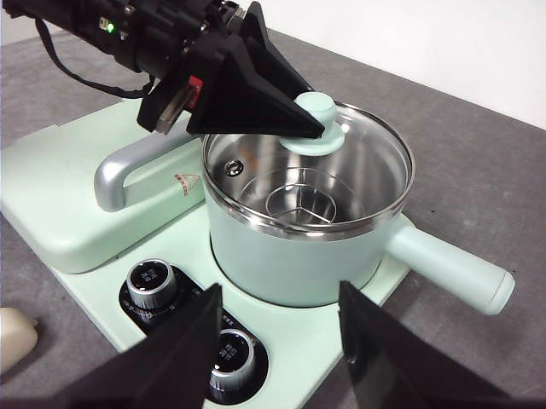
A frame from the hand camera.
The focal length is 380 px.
The TCP must translate sideways to align with the small steamer at (290, 247), by 0.6 centimetres to the right.
The remaining forward travel before the fingers are even with the small steamer at (290, 247) is 11.3 centimetres.
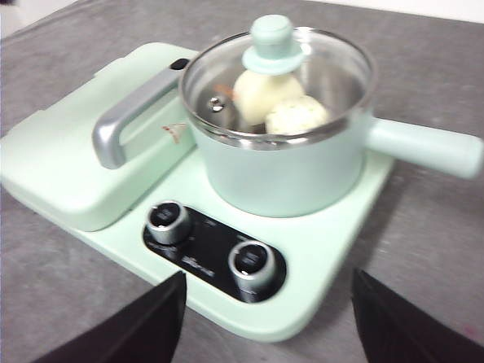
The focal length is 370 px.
The TCP must translate sideways to align with the small mint-green cylindrical steamer pot at (281, 175), by 1.0 centimetres to the right.
The remaining forward travel before the fingers are even with the green knob at (271, 40) is 18.5 centimetres.
